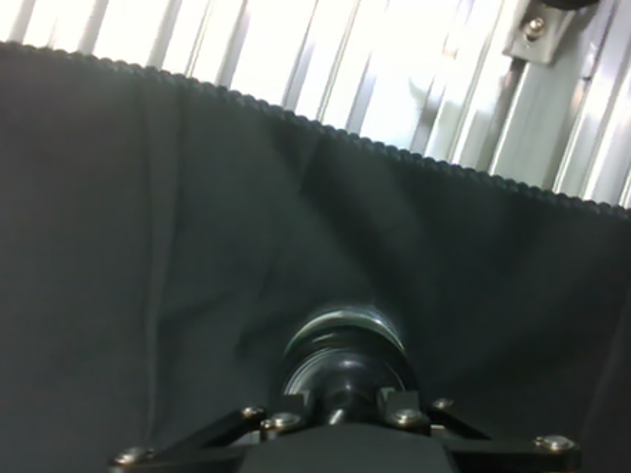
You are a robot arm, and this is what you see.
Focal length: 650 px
Along the viewing direction, how far away is point (x=231, y=271), in millimetres? Number only.

381

Depth reading at point (x=118, y=98), in millimetres? Number only.

378

Please give distance of point (x=118, y=98) from point (x=48, y=419). Measure in millimetres. Number only.

189

What's the depth of point (x=48, y=422) in this frame, in millimetres? Number only.

389

Kindly provide the distance between point (x=462, y=316) and point (x=610, y=99). Measure in millimetres. Number only.

155

Could you check if point (x=393, y=222) is closer to the camera than 600 millimeters? Write 1 for yes and 0 for no.

1

